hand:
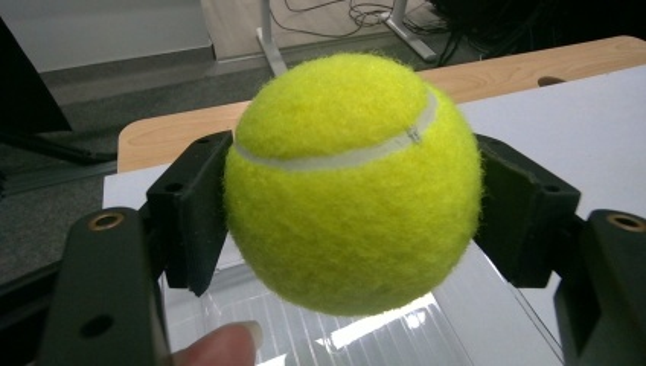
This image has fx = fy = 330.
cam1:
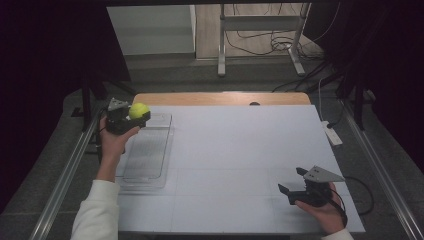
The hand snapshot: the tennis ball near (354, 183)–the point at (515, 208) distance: 4 cm.
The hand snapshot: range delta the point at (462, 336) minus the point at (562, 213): 14 cm.
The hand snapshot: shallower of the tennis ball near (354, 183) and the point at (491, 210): The tennis ball near (354, 183).
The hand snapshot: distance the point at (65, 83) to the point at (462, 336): 189 cm.
